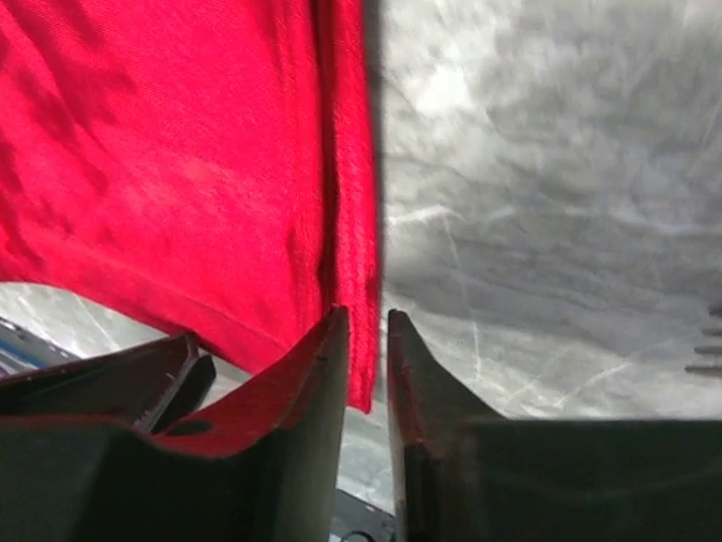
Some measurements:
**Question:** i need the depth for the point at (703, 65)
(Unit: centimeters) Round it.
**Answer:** Roughly 8 cm from the viewpoint.

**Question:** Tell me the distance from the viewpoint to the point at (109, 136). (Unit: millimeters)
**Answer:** Estimated at 158 mm.

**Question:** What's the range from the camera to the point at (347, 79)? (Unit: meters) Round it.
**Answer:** Approximately 0.10 m.

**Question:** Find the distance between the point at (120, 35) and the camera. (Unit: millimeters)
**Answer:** It's 125 mm away.

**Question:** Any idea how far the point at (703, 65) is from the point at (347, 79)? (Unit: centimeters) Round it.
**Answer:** Roughly 6 cm.

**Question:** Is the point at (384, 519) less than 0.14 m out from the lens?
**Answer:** no

